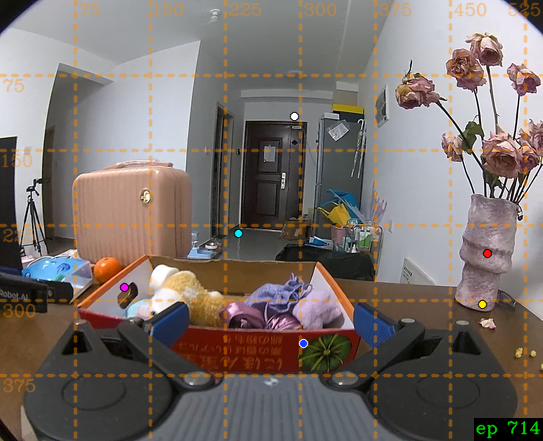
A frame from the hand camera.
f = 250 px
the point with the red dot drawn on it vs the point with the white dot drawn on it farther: The point with the white dot drawn on it
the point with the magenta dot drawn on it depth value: 0.33m
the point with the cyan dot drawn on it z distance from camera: 4.56m
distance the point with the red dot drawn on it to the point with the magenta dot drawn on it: 0.66m
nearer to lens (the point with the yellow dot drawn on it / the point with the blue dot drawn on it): The point with the blue dot drawn on it
